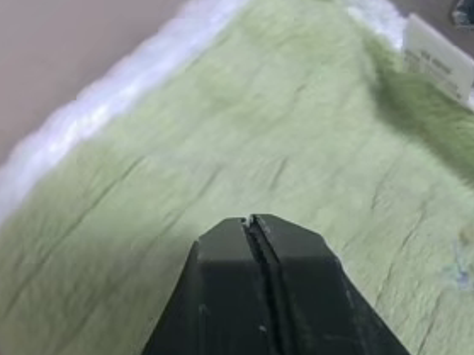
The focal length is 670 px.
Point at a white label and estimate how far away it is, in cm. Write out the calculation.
Pixel: (432, 55)
Edge pixels: (404, 36), (471, 86)
Size in the image = sqrt((471 - 404)^2 + (86 - 36)^2) = 84 px
True size ≈ 2.1 cm
Distance = focal length * true size / size in the image = 670 * 2.1 / 84 = 16.8 cm
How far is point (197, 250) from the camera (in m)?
0.078
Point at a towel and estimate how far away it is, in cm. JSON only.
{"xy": [274, 101], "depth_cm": 15.1}
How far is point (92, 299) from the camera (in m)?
0.105
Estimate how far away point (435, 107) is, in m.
0.160
